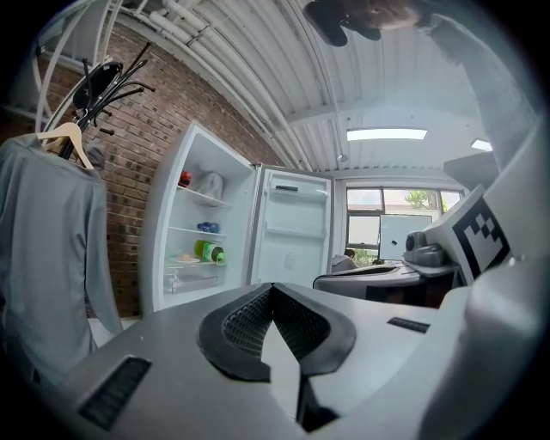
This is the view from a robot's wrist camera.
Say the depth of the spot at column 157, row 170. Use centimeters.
60.1 centimeters
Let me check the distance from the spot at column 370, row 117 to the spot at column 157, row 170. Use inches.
102.9 inches
